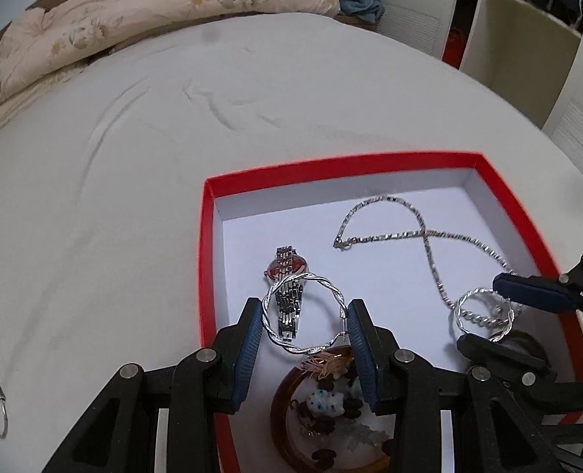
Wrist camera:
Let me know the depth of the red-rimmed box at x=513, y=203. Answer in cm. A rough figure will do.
14 centimetres
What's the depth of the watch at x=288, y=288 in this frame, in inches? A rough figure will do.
5 inches
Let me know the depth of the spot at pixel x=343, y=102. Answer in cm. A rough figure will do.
28 centimetres
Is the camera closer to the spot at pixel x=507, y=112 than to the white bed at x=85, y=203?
no
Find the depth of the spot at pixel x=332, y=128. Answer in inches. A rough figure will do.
10 inches
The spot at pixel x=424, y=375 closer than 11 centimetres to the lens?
yes
